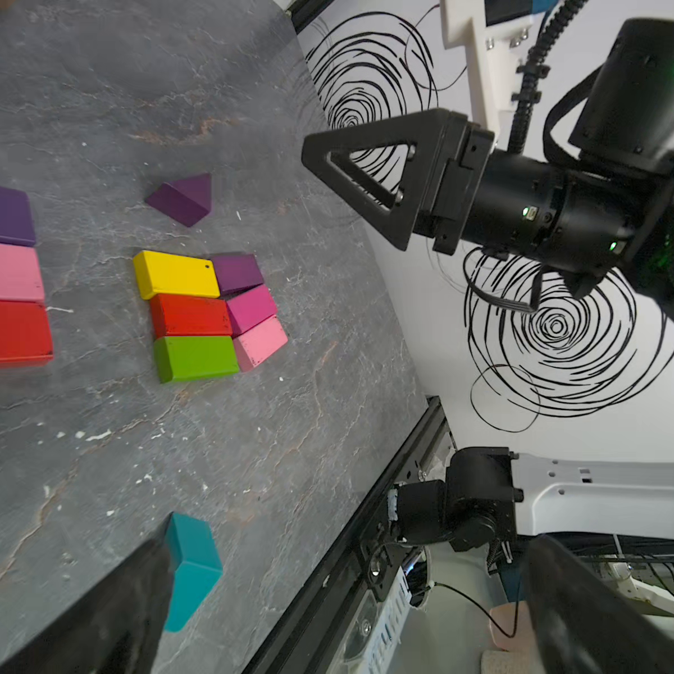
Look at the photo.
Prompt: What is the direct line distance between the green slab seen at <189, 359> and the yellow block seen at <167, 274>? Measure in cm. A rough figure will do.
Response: 6cm or so.

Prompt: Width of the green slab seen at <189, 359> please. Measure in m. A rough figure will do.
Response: Best guess: 0.03m.

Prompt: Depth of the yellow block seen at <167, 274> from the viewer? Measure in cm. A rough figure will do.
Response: Around 28cm.

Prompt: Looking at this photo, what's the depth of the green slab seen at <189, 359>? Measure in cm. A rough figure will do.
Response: 27cm.

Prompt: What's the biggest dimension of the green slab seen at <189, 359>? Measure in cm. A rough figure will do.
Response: Roughly 6cm at its longest.

